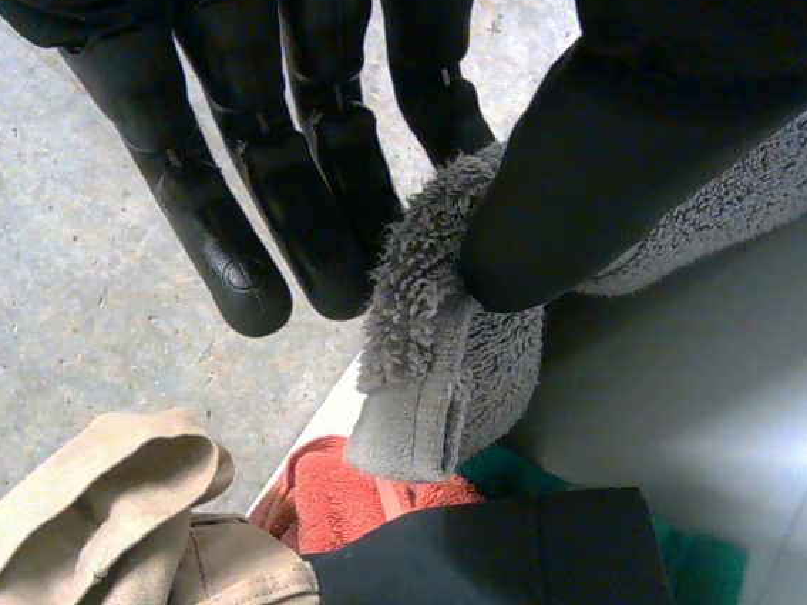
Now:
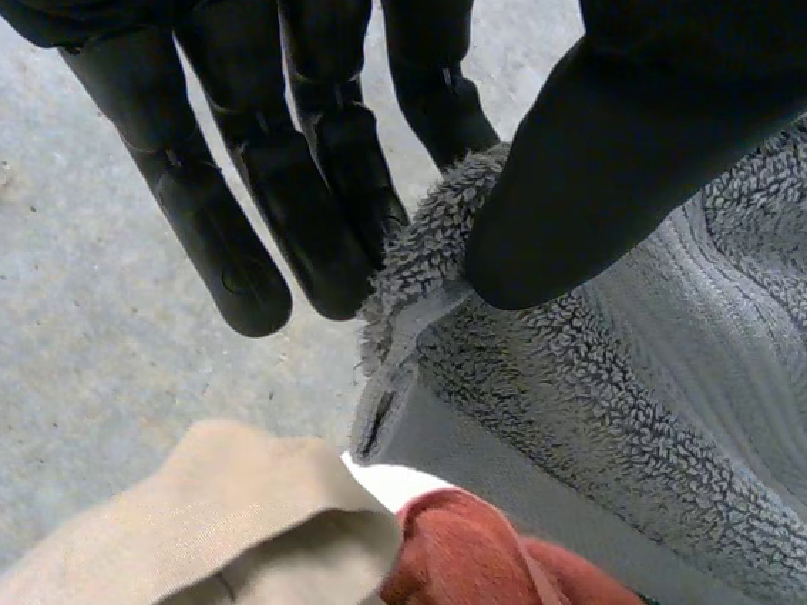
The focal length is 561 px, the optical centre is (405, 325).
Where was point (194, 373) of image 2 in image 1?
[130, 407]
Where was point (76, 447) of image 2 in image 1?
hidden
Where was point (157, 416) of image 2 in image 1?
hidden
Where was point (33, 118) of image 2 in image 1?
out of view
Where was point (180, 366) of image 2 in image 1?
[115, 403]
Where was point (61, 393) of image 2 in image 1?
[7, 451]
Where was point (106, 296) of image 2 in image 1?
[31, 354]
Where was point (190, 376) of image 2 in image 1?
[127, 411]
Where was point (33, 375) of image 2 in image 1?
out of view
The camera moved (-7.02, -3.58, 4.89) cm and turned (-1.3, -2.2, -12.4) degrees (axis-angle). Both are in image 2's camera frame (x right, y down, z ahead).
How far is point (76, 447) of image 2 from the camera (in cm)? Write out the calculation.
Same point in image 1: hidden, so can't triangulate
Depth by eye ≈ 52.4 cm
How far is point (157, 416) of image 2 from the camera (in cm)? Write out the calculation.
Same point in image 1: hidden, so can't triangulate
Depth by eye ≈ 54.5 cm
